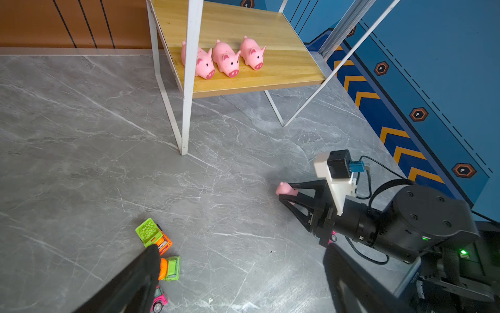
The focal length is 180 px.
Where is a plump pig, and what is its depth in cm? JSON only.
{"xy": [252, 53], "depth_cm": 27.2}
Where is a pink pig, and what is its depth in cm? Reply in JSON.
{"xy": [226, 60], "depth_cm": 24.4}
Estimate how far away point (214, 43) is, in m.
0.285
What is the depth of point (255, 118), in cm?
46.9
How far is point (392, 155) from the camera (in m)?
0.673
